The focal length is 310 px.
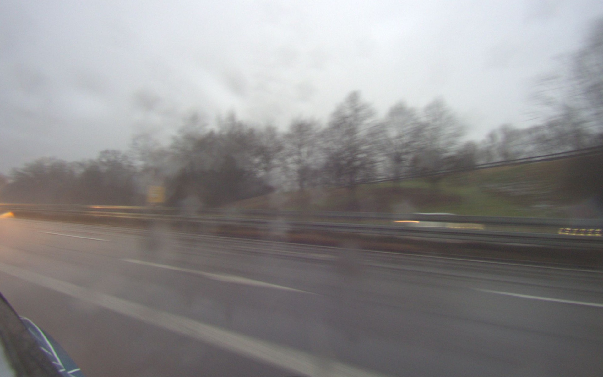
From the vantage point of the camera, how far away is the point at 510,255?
28.7 ft

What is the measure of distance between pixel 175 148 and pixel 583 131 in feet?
163

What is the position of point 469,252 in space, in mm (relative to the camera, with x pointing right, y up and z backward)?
(5155, -1888, -9341)

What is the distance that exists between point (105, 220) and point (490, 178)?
44011mm

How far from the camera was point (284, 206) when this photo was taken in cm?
4539

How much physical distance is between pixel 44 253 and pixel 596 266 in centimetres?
1437

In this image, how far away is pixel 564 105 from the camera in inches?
1088

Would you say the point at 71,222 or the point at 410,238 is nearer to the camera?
the point at 410,238

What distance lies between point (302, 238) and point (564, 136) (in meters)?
29.0

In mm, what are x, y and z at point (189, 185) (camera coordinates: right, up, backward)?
(-17109, 367, -50062)

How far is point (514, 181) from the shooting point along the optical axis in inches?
1468

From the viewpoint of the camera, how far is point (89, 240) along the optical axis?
11.9 meters

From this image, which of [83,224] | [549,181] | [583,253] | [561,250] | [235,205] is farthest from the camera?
[235,205]

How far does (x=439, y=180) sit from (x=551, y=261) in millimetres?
30228

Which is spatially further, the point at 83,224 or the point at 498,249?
the point at 83,224

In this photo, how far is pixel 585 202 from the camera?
923 inches

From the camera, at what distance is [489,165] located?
46.1m

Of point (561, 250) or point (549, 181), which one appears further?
point (549, 181)

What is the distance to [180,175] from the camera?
52727 mm

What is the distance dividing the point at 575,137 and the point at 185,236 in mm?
33047

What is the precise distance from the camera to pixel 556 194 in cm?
2968

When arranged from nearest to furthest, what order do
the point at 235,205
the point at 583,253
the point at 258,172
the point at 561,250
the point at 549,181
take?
the point at 583,253
the point at 561,250
the point at 549,181
the point at 258,172
the point at 235,205

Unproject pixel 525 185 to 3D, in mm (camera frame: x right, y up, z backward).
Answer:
(25427, 198, -34893)
